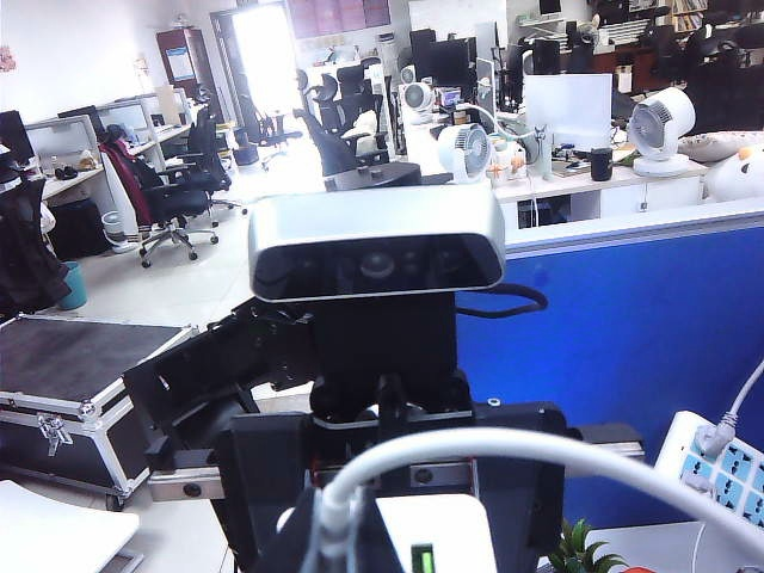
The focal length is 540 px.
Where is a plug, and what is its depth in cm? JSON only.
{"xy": [712, 438], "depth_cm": 64.0}
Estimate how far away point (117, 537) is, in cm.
152.1
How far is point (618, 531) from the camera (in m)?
0.768
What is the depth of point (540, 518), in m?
0.182
